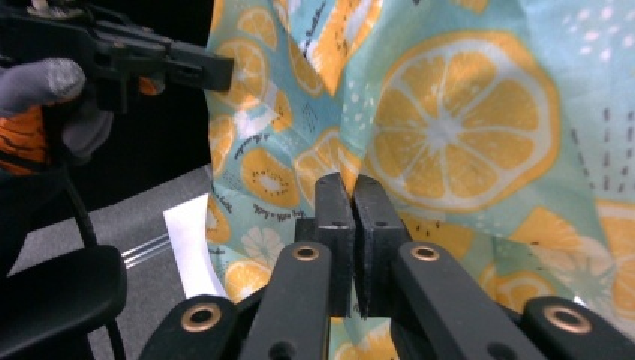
Could you check which is nearer to the camera, the point at (27, 285) or the point at (403, 290)?
The point at (403, 290).
How far from the point at (51, 38) is the point at (27, 285) in cm?
Around 20.8 cm.
What's the distance from my viewpoint to the point at (51, 38) in cm?
Around 19.0 cm.
